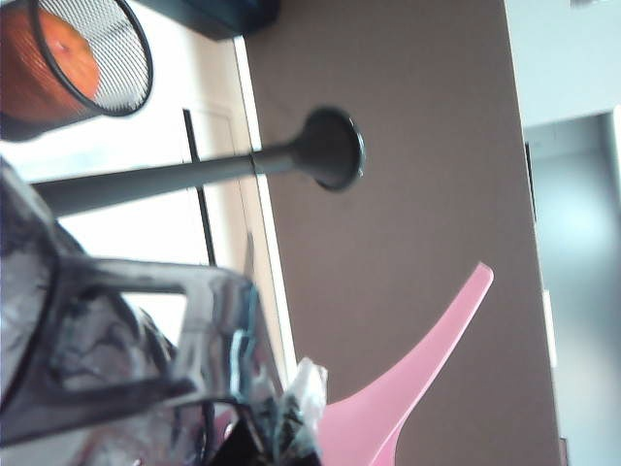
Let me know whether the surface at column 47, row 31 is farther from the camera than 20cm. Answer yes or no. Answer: yes
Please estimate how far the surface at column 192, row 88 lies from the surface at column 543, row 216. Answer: approximately 455.3cm
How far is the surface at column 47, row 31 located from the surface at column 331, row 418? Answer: approximately 35.6cm
